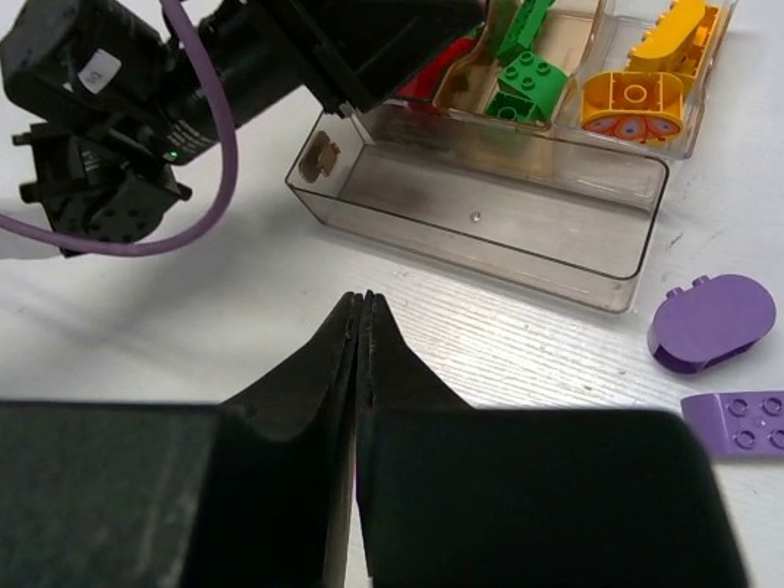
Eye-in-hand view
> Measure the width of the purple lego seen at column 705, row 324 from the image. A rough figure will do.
Roughly 4 cm.
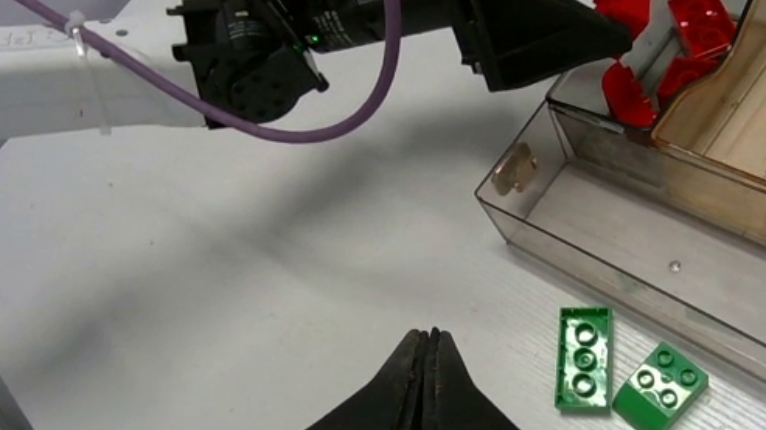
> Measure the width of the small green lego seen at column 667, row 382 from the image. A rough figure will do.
Roughly 3 cm.
